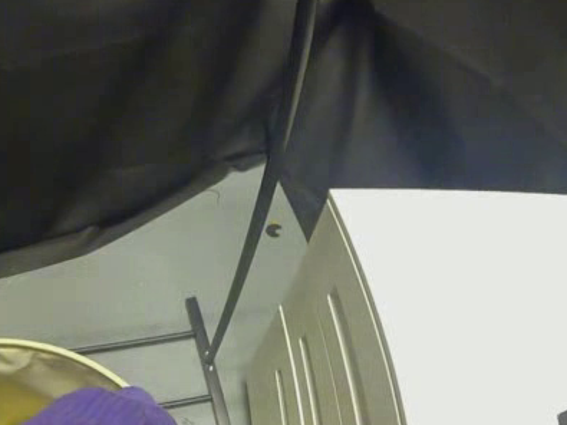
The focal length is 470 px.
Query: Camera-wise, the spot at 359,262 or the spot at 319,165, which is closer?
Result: spot at 359,262
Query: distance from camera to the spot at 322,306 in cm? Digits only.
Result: 52.3
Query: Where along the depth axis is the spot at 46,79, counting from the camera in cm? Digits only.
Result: 70.0
